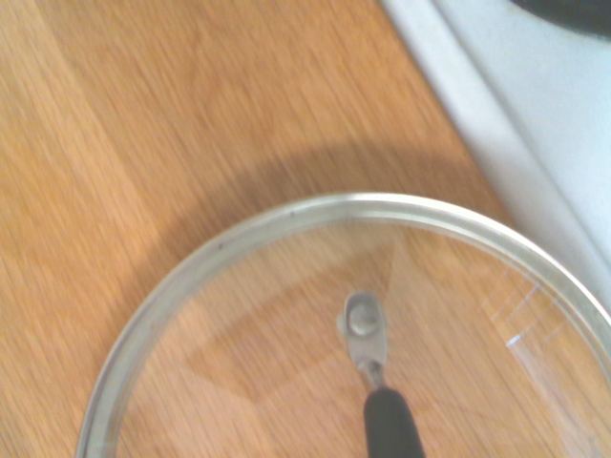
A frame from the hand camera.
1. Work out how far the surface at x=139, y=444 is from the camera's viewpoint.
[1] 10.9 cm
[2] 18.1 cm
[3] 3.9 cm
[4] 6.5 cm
2
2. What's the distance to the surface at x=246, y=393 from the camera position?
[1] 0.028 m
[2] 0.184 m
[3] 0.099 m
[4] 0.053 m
2
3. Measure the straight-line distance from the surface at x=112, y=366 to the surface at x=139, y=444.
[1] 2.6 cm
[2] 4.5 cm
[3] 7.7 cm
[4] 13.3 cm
1
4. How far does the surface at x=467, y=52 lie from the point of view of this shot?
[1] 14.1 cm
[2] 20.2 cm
2
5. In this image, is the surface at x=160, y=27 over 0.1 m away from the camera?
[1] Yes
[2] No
1
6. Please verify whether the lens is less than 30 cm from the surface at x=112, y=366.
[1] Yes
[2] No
1
